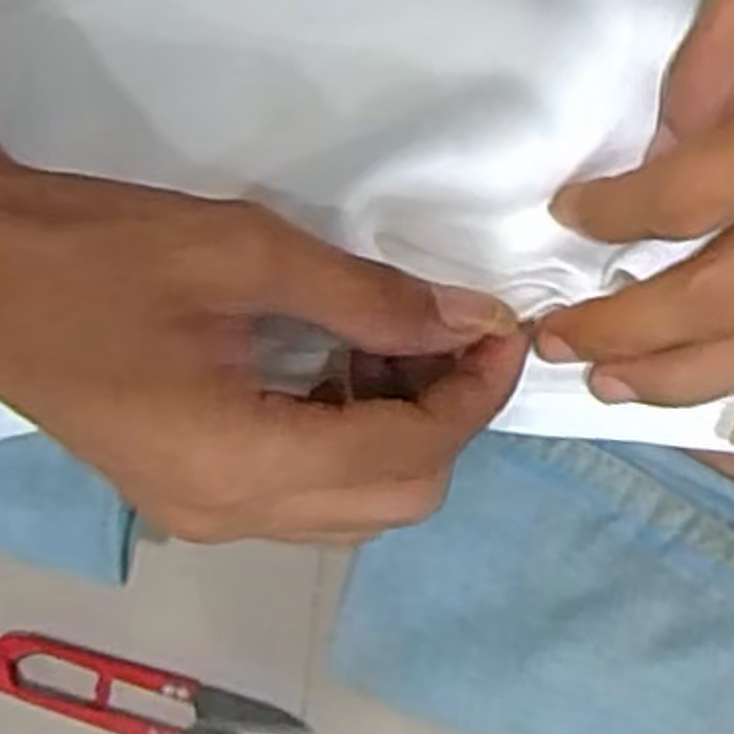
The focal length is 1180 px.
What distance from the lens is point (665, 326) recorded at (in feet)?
0.848

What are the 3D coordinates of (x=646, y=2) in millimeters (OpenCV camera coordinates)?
(67, -87, 280)

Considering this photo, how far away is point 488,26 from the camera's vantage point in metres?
0.284

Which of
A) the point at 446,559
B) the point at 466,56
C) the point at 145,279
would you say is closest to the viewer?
the point at 145,279

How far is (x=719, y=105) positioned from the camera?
263 millimetres

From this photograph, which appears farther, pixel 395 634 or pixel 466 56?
pixel 395 634

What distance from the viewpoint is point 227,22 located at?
0.303 metres

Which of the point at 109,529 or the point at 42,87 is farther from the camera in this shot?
the point at 109,529

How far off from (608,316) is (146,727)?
0.215 m

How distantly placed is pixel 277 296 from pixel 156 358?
28mm

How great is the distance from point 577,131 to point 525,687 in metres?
0.148

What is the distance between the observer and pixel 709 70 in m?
0.262

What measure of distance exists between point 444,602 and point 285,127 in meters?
0.137

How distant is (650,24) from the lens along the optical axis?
0.279m

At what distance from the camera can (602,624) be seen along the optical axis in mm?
306

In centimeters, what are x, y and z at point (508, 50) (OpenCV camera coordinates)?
(3.4, -7.6, 28.1)

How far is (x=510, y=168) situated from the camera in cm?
27.5

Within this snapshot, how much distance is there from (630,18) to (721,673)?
16.3cm

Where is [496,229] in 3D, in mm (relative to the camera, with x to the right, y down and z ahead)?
(33, -34, 296)

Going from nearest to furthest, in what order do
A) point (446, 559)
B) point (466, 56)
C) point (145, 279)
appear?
point (145, 279) → point (466, 56) → point (446, 559)

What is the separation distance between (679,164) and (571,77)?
1.69 inches

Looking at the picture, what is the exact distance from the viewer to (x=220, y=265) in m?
0.252

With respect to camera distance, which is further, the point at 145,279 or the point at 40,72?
the point at 40,72
